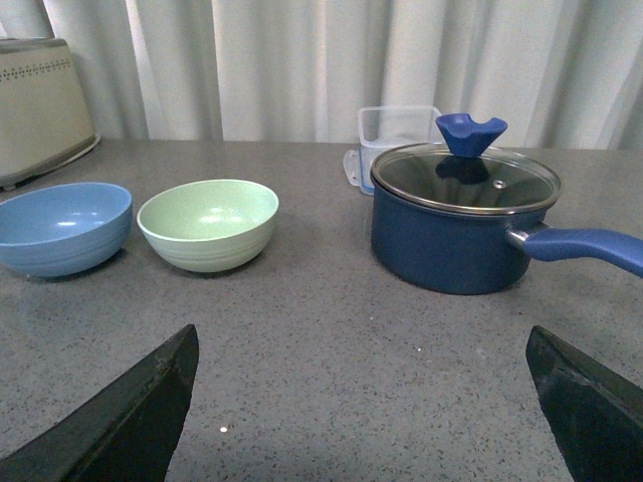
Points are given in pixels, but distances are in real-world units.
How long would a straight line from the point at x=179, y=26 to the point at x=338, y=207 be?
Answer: Looks like 44.9 centimetres.
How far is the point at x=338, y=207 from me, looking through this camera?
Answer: Approximately 52.2 centimetres.
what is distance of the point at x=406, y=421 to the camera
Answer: The point at x=406, y=421 sits about 25.1 centimetres away.
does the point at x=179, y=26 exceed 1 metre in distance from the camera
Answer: nope
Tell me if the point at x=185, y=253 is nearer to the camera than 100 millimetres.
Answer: nope
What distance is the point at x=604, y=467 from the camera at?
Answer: Depth: 7.6 centimetres.
